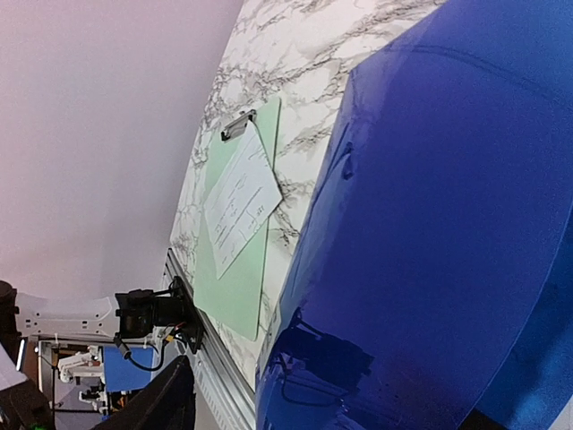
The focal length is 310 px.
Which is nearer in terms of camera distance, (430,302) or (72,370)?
(430,302)

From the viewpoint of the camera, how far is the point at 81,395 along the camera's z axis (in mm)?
2514

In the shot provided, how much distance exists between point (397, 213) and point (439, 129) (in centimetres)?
6.6

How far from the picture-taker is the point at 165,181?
2.238 feet

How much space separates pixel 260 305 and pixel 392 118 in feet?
0.807

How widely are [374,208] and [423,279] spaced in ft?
0.217

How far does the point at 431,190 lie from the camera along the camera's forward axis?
18.9 centimetres

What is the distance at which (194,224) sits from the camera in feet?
1.840

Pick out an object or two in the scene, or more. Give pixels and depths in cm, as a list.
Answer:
- glossy deep-blue plastic folder (430, 224): 18.6 cm
- pale green rectangular clipboard (235, 291): 39.6 cm
- small white paper slip (240, 202): 40.4 cm
- silvery table-edge rail (219, 390): 42.3 cm
- silver metal clip (238, 124): 45.8 cm

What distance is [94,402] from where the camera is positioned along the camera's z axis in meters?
2.531

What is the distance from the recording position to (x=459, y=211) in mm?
171

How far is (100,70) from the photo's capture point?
52.2 centimetres

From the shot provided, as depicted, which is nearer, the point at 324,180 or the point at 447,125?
the point at 447,125

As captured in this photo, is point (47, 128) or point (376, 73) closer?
point (376, 73)

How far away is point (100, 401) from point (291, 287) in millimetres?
3806

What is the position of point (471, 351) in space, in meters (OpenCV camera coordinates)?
(0.109, 0.082, 0.147)

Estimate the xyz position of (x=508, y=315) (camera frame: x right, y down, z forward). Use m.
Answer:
(0.125, 0.058, 0.135)

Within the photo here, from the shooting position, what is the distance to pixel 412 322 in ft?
0.603
